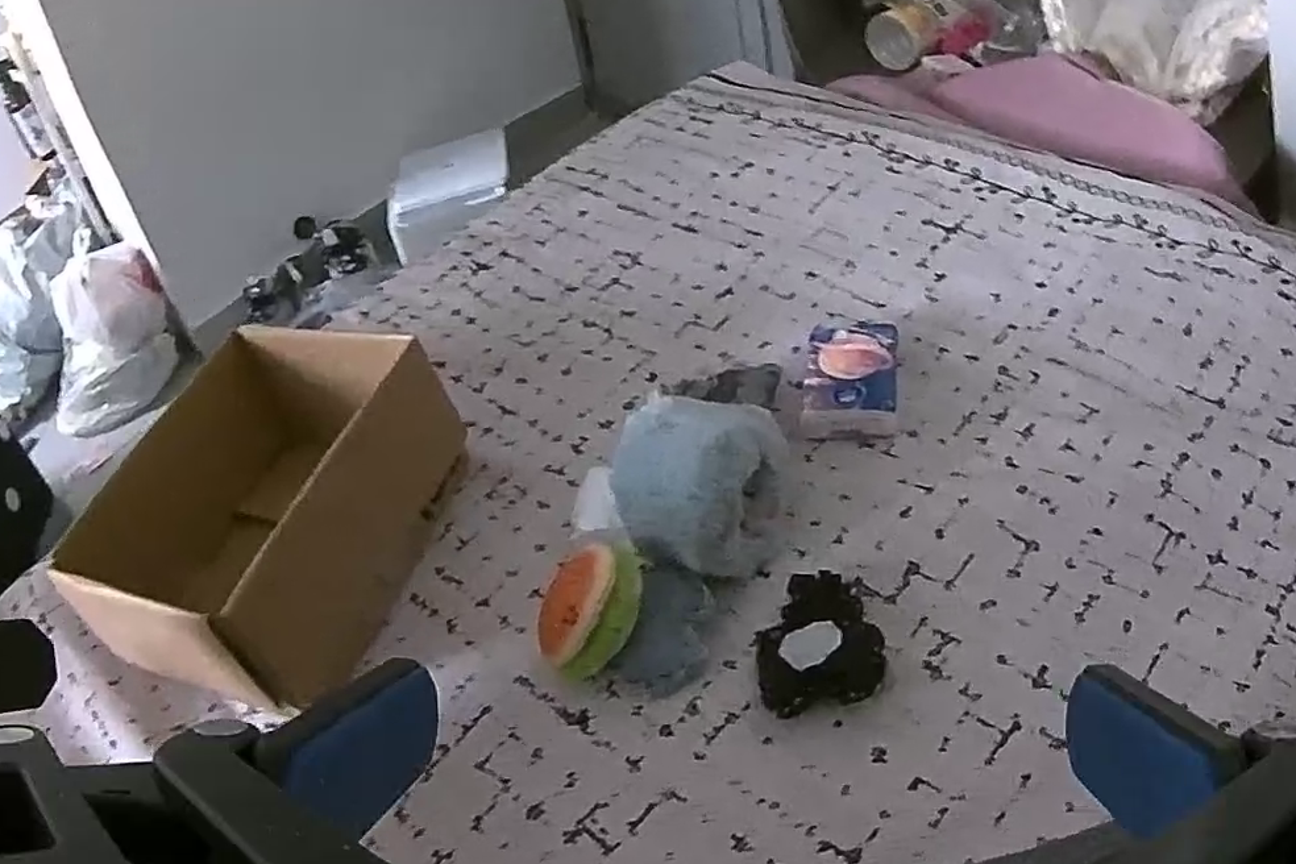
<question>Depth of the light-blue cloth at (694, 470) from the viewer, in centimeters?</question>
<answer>~40.9 centimetres</answer>
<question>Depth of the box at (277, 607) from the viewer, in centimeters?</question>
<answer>~39.7 centimetres</answer>
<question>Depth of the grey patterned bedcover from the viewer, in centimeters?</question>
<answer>~45.3 centimetres</answer>
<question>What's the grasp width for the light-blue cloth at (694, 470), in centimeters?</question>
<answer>~8.0 centimetres</answer>
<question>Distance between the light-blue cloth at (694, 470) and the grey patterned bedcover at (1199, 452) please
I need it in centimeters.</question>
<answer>~24.9 centimetres</answer>
